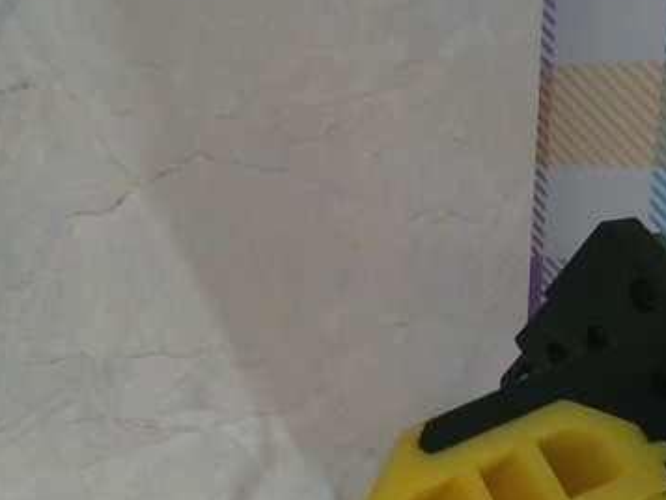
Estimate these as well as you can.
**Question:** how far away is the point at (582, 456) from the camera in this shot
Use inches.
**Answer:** 4.9 inches, roughly.

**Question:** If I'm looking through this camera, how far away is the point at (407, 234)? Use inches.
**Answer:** It's 18.0 inches away.

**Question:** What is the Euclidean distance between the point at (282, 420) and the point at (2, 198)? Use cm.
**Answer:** The distance is about 19.4 centimetres.

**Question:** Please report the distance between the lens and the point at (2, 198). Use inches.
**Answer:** 8.7 inches.

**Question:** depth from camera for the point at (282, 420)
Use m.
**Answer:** About 0.366 metres.

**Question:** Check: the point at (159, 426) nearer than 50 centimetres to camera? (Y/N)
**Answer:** Y

